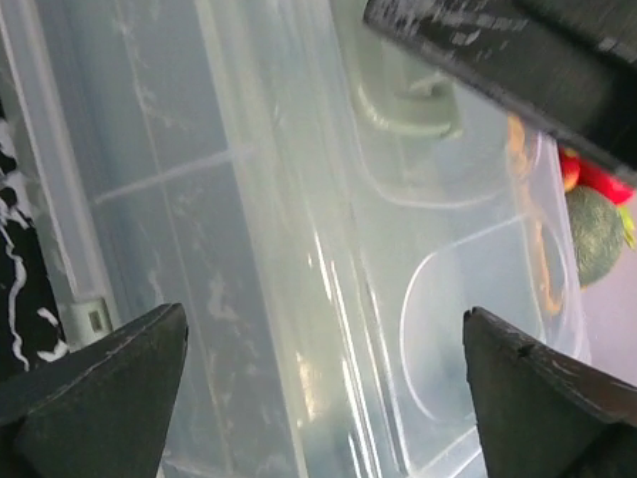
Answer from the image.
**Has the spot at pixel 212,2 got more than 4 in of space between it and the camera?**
Yes

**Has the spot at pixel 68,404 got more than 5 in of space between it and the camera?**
No

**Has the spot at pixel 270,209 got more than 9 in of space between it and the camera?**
No

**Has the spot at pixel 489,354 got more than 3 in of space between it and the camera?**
Yes

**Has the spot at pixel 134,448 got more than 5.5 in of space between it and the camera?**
No

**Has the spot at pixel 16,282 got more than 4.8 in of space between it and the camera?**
Yes

